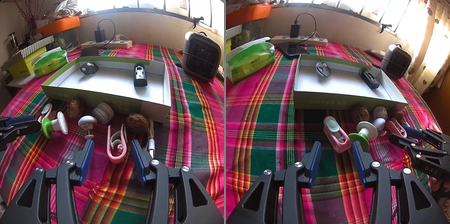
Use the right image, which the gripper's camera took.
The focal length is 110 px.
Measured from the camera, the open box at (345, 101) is 166 millimeters away.
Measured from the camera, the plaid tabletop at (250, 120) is 120 millimeters away.
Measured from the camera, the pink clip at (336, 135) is 129 millimeters away.
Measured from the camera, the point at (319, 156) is 100 millimeters away.
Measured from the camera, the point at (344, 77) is 259 millimeters away.
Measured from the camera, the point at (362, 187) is 110 millimeters away.
